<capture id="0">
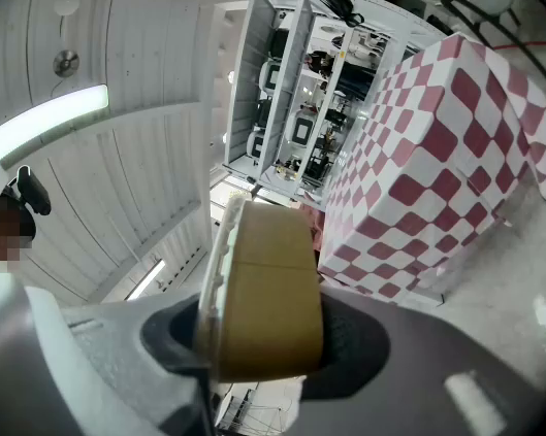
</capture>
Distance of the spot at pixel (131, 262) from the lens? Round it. About 2.0 m
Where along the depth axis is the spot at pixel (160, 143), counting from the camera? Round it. About 1.8 m
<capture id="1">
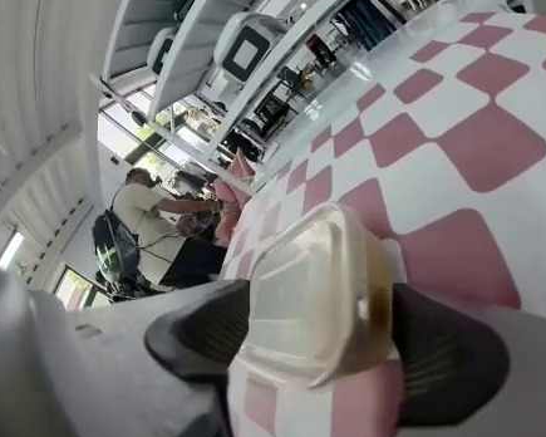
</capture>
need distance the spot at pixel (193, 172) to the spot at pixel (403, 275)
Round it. About 5.9 m
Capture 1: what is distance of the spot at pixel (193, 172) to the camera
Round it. About 5.3 m
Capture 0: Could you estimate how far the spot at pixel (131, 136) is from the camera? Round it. About 1.3 m
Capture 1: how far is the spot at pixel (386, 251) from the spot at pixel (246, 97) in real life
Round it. About 1.0 m
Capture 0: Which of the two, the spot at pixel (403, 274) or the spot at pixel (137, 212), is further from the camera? The spot at pixel (137, 212)
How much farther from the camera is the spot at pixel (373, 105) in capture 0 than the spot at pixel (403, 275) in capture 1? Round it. 0.5 m
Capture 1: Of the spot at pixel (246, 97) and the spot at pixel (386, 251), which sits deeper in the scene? The spot at pixel (246, 97)
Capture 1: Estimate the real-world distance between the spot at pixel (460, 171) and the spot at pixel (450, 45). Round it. About 0.3 m
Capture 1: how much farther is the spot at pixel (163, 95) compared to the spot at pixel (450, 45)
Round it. About 0.8 m
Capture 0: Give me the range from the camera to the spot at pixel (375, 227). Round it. About 0.4 m
